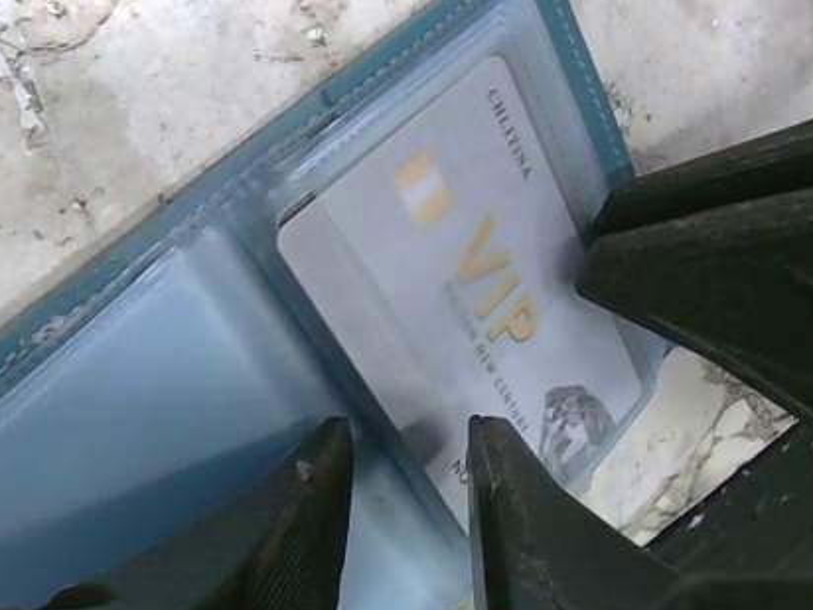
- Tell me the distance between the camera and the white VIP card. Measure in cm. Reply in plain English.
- It's about 15.6cm away.
